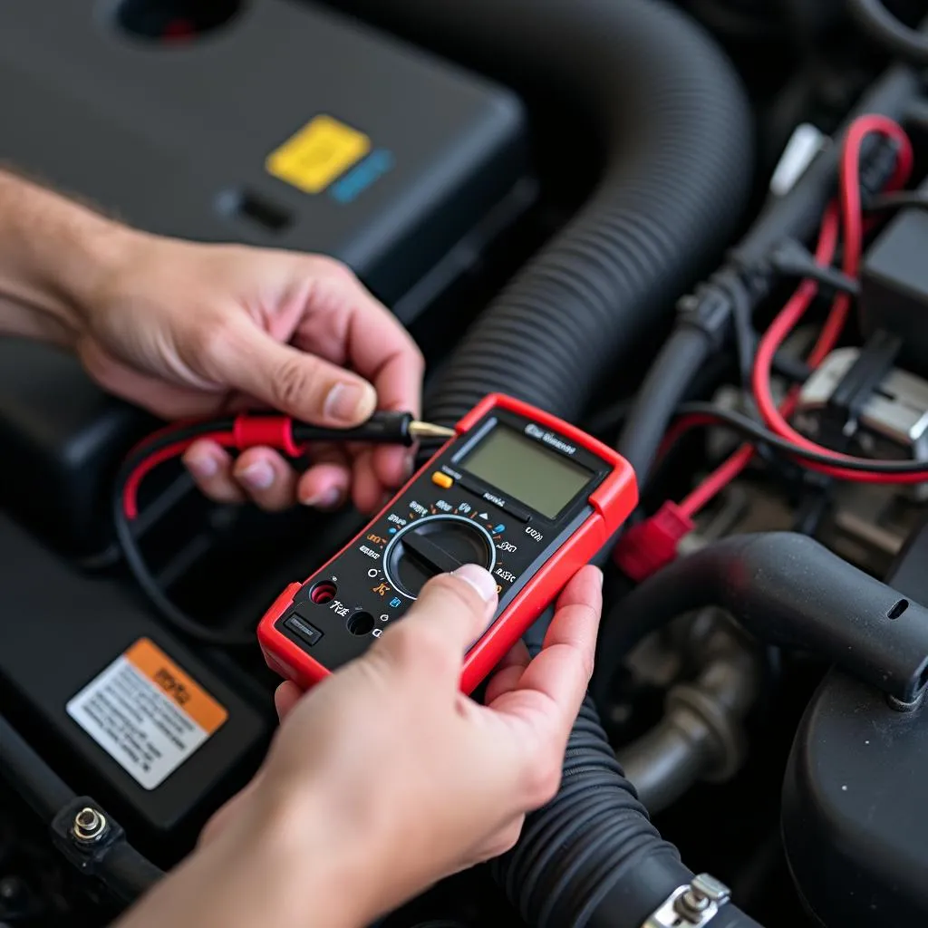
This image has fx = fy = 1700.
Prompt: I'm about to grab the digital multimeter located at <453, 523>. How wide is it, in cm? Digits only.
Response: 6.7

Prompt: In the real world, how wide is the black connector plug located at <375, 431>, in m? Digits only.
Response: 0.011

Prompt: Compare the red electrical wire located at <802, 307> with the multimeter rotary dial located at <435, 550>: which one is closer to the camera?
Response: multimeter rotary dial

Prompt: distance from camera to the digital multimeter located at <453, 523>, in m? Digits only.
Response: 0.597

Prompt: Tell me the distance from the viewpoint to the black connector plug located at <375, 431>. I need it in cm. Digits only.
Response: 63.7

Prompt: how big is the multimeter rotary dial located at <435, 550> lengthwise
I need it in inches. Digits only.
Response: 1.5

